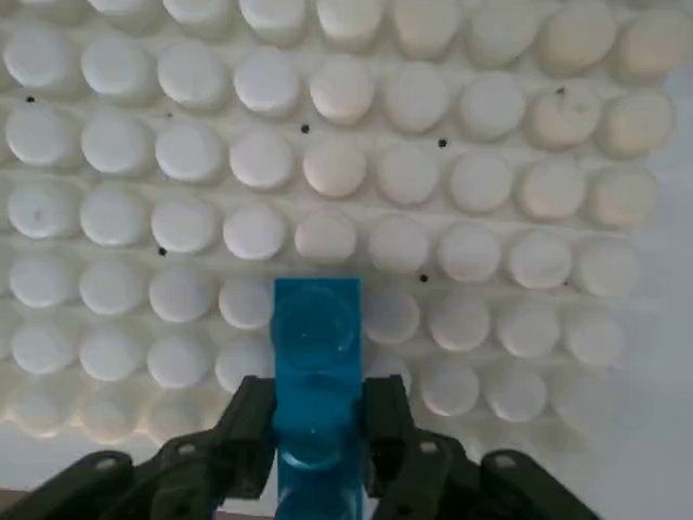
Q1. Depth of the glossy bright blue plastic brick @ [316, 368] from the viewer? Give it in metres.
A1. about 0.128 meters

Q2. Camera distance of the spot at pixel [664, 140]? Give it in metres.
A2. about 0.173 meters

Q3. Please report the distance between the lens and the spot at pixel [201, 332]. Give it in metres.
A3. about 0.192 meters

